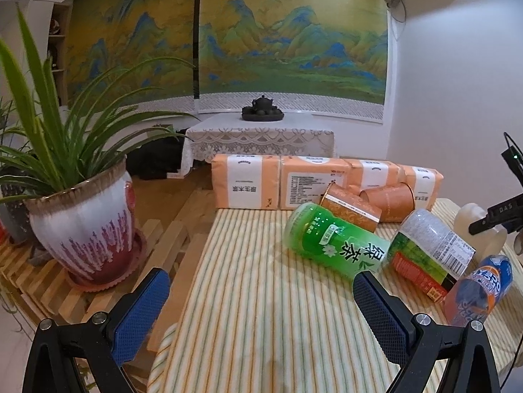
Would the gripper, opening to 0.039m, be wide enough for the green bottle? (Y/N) N
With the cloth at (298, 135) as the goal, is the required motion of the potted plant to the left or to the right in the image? Right
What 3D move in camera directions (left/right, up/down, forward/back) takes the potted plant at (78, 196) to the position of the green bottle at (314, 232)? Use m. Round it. Right by 0.24m, down by 0.04m and forward by 0.07m
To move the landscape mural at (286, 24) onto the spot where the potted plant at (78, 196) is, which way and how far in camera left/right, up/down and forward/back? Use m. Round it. Left by 0.35m, down by 1.30m and back by 1.07m
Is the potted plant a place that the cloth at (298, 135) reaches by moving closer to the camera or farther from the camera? Closer
